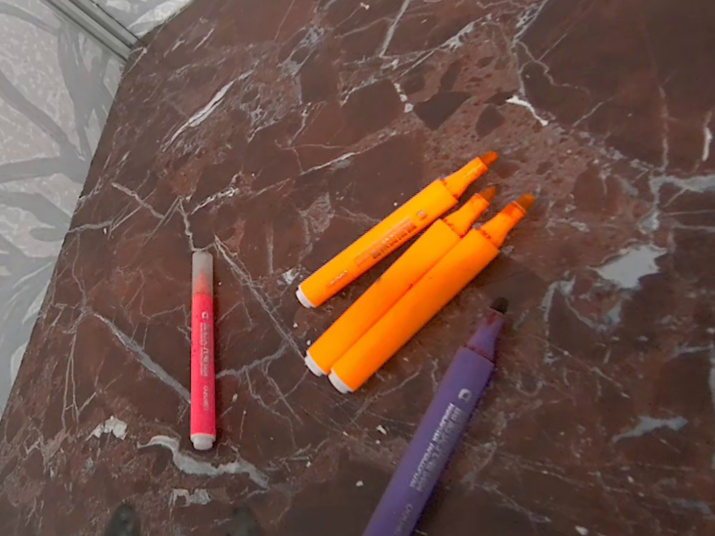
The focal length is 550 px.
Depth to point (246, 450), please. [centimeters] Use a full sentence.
The range from the camera to point (246, 450) is 32.4 cm.

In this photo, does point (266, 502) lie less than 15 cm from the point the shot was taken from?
Nope.

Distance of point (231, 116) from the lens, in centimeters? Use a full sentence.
From the viewpoint of this photo, point (231, 116) is 46.8 cm away.

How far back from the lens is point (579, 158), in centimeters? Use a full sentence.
Measured from the camera, point (579, 158) is 28.7 cm away.

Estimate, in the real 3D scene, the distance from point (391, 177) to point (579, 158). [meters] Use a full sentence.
The distance of point (391, 177) from point (579, 158) is about 0.094 m.

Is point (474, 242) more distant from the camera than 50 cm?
Nope.

